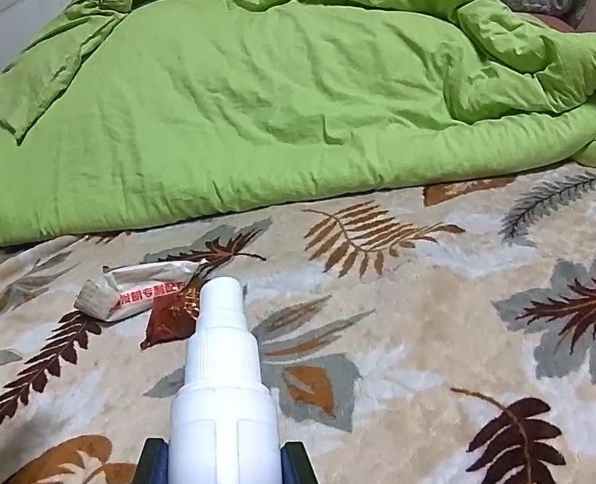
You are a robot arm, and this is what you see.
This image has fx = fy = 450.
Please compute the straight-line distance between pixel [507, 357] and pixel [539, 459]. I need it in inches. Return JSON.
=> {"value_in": 3.2}
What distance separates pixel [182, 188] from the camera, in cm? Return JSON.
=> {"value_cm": 54.2}
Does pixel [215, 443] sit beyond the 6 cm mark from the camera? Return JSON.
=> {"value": true}
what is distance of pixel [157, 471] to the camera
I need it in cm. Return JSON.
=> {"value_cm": 8.6}
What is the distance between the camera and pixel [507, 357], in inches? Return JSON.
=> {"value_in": 10.4}
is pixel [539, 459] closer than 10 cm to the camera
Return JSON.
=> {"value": false}
